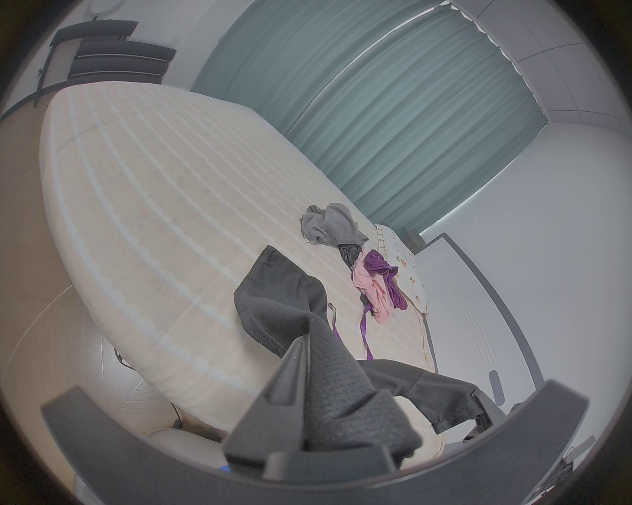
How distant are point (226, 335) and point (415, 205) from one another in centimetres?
185.7

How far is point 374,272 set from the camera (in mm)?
577

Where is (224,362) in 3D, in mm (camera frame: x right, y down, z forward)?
(-130, 157, 200)

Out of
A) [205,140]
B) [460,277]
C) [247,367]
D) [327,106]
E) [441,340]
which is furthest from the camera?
[327,106]

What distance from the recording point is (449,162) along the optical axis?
1232mm

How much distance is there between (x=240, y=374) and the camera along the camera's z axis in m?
0.20

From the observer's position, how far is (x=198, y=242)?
278mm

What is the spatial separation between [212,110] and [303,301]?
101.5 centimetres

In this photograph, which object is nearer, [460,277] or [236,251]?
[236,251]

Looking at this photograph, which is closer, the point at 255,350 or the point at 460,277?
the point at 255,350

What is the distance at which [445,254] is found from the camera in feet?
3.63

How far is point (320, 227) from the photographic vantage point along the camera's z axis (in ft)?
1.72

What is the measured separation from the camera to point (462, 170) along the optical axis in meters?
1.23

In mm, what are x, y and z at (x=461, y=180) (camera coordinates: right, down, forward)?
(1437, -710, 1276)

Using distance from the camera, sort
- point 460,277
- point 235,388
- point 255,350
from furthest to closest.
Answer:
point 460,277, point 255,350, point 235,388

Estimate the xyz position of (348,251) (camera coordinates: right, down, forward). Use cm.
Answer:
(12.9, -0.4, 65.5)

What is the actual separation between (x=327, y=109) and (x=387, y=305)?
169.7cm

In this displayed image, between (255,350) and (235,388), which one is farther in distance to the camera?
(255,350)

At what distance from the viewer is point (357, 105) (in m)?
1.21

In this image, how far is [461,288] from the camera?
814mm

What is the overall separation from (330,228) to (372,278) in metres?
0.23

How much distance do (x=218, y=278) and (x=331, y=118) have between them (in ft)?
5.59

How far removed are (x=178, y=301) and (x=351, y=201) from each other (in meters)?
1.70
